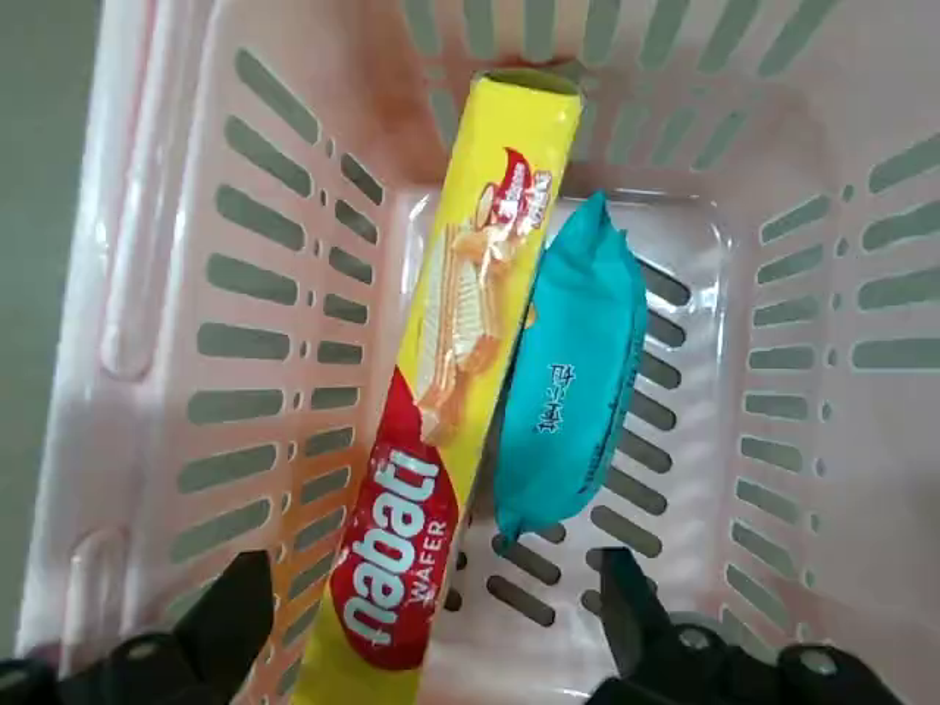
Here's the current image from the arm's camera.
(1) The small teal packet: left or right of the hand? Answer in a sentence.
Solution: In the photo, the small teal packet is found to the right of the gripper.
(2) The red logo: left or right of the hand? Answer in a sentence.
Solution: In the photo, the red logo is found to the left of the gripper.
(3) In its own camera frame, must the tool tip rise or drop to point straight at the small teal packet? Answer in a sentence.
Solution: To face the small teal packet head-on, the arm should shift in its camera frame up.
